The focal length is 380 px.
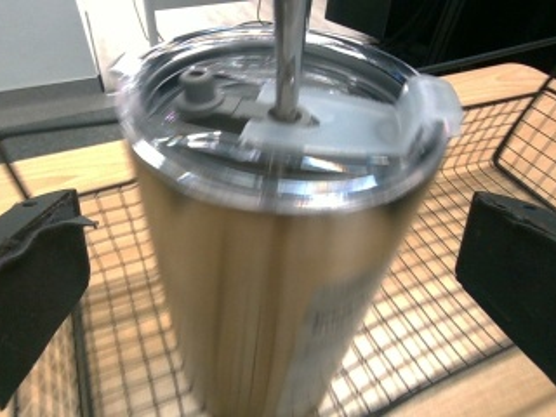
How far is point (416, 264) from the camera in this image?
0.271m

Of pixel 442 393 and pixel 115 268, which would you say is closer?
pixel 442 393

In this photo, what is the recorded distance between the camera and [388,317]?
0.242 m

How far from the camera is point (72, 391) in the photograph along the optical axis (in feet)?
0.634

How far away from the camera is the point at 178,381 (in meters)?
0.201

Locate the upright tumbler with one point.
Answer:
[271,242]

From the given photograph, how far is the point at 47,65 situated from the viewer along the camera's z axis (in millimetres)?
1365

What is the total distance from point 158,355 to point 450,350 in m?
0.171

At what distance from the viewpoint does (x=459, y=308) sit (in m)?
0.250

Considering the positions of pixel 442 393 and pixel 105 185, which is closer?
pixel 442 393

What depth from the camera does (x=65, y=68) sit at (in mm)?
1402

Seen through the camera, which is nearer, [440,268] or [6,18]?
[440,268]

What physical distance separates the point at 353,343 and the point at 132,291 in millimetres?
142

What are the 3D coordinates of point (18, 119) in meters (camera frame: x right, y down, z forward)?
(-0.992, -0.342, 1.348)

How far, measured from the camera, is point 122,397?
0.193 meters

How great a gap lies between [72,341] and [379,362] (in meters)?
0.180

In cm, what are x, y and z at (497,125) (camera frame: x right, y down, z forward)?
(22.0, -8.3, 39.6)
